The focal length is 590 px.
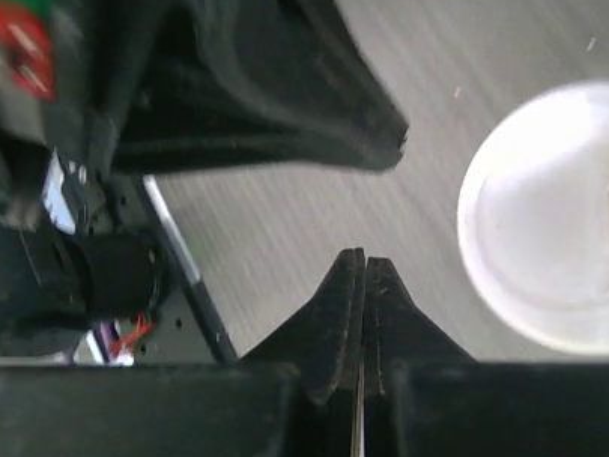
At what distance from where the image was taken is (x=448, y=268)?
1.058 ft

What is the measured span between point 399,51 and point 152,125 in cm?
23.3

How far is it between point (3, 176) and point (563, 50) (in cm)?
26.3

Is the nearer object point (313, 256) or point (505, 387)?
point (505, 387)

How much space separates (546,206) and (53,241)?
276 millimetres

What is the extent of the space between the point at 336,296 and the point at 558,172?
0.110 metres

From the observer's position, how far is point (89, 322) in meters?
0.371

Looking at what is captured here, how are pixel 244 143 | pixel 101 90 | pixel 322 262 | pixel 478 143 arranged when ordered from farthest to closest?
pixel 322 262 > pixel 478 143 > pixel 244 143 > pixel 101 90

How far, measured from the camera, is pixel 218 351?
16.24 inches

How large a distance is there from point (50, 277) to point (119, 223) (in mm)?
119

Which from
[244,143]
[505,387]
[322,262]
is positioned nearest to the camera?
[505,387]

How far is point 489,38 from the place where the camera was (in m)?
0.304

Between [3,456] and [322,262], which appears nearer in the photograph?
[3,456]

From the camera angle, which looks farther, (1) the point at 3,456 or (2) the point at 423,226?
(2) the point at 423,226

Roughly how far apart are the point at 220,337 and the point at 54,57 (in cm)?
35.1

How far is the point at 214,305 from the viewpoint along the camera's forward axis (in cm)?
41.6

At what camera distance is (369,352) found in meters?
0.085

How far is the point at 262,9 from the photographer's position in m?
0.103

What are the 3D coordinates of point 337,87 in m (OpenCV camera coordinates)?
(0.008, -0.032, 0.134)

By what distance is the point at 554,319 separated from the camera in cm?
18.7

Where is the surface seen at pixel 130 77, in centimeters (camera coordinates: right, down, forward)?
(-2.7, -2.4, 9.4)

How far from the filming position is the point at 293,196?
37.7 centimetres

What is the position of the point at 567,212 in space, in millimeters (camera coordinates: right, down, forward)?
(85, -5, 182)
